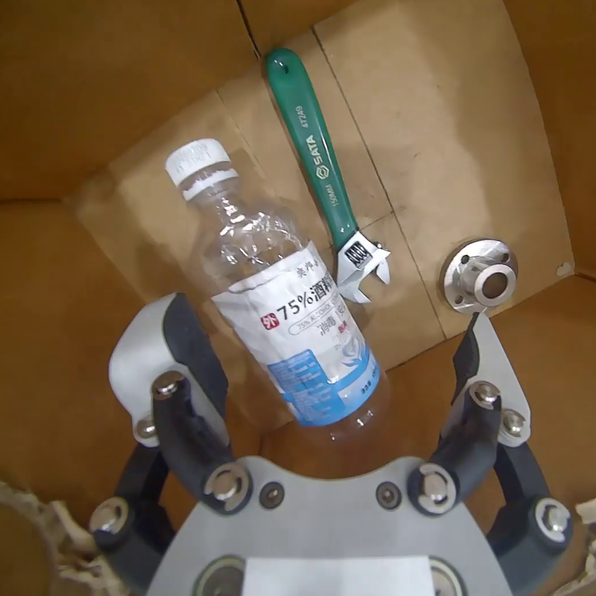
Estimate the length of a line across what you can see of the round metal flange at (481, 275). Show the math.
True size ≈ 4.7 cm
Endpoints: (441, 275), (516, 275)
Size in the image = 516 - 441 = 75 px
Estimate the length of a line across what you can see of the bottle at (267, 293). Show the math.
True size ≈ 5.5 cm
Endpoints: (228, 322), (319, 256)
Size in the image = sqrt((319 - 228)^2 + (322 - 256)^2) = 112 px
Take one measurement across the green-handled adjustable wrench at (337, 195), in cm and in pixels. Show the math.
True size ≈ 13.2 cm
Endpoints: (288, 49), (365, 275)
Size in the image = sqrt((365 - 288)^2 + (275 - 49)^2) = 239 px
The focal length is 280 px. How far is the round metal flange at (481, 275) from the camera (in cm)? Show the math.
Distance = focal length * true size / size in the image = 280 * 4.7 / 75 = 17.5 cm
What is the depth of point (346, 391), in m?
0.143
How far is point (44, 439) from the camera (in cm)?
9.2
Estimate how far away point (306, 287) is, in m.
0.131
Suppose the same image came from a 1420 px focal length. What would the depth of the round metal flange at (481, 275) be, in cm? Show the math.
Distance = focal length * true size / size in the image = 1420 * 4.7 / 75 = 89.0 cm
